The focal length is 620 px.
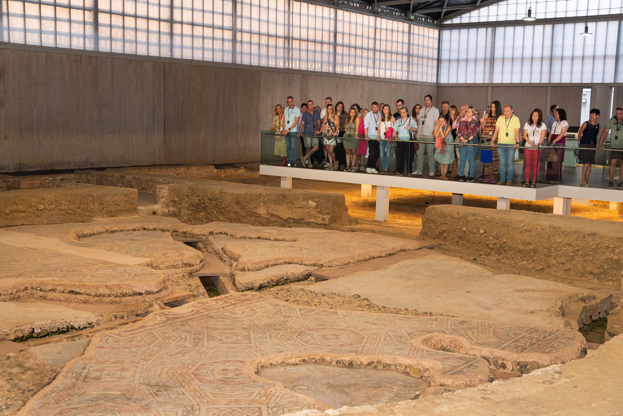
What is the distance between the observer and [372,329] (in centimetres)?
484

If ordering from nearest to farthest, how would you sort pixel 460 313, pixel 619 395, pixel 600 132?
pixel 619 395 → pixel 460 313 → pixel 600 132

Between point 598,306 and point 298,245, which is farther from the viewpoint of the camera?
point 298,245

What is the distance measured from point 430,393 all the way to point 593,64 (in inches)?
878

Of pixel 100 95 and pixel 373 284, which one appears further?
pixel 100 95

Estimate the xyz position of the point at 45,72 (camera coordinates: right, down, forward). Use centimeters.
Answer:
(-652, -333, 1514)

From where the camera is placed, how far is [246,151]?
20.5 metres

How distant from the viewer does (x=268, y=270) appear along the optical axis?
676 centimetres

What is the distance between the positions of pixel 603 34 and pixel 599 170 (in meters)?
14.6

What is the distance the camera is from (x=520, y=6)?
24406 mm

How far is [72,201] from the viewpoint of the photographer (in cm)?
1016

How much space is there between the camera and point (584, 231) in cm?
735

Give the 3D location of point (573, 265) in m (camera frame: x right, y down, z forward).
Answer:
(3.17, 0.70, 7.48)

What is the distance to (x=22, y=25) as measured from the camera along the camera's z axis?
1463cm

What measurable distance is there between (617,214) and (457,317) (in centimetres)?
954

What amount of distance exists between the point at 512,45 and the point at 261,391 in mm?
23995

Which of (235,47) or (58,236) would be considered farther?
(235,47)

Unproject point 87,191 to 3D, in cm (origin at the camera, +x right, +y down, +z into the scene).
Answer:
(-376, -27, 1038)

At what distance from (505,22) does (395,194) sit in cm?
1255

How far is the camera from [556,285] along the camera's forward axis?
6355 millimetres

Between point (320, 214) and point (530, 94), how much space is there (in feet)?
56.8

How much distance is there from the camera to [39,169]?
50.2 ft

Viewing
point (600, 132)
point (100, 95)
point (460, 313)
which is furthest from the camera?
point (100, 95)
